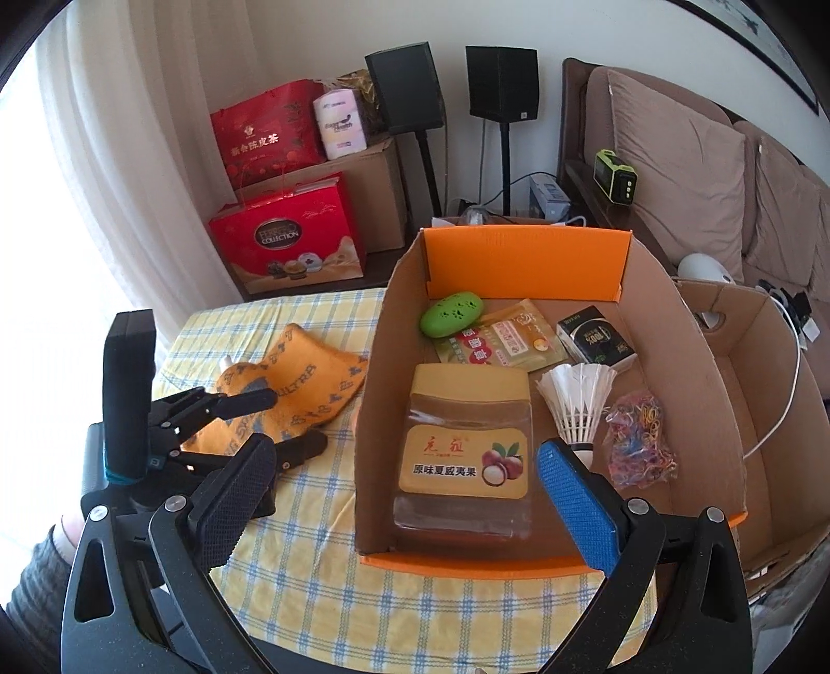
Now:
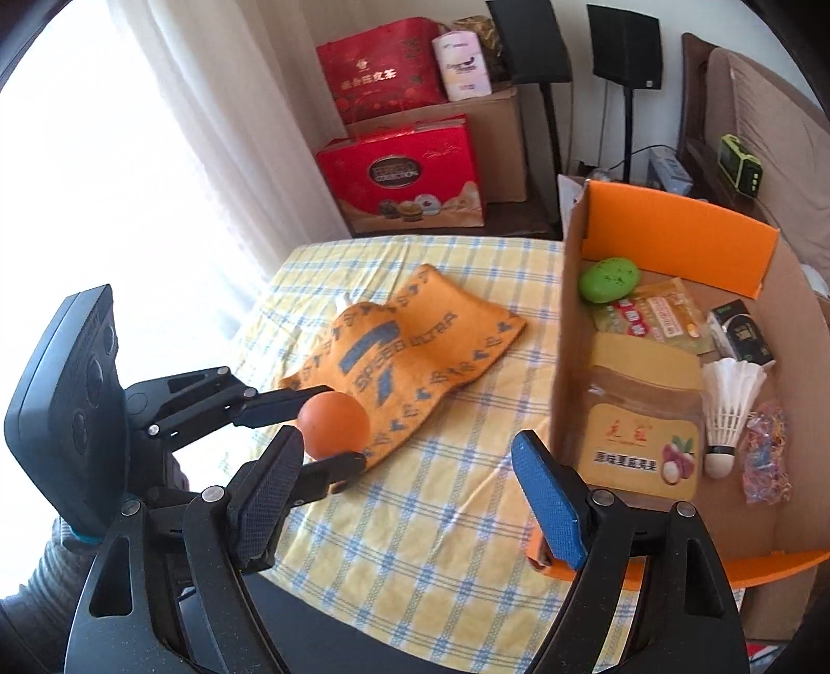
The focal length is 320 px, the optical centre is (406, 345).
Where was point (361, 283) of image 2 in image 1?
[242, 346]
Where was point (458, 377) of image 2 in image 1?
[315, 418]
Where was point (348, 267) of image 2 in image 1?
[232, 331]
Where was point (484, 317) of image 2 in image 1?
[338, 364]
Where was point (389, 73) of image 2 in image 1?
[273, 138]
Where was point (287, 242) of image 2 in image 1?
[186, 309]
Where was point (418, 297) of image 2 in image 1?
[285, 353]
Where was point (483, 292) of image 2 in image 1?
[340, 342]
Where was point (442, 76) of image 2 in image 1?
[321, 136]
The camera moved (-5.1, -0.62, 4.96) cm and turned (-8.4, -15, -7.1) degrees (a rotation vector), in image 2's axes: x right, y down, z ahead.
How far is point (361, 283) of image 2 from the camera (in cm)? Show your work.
Match in image 1: (242, 346)
Lens distortion: too large to triangulate
Depth by eye ≈ 35.9 cm
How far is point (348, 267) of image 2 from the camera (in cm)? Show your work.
Match in image 1: (232, 331)
Lens distortion: too large to triangulate
Depth by eye ≈ 38.4 cm
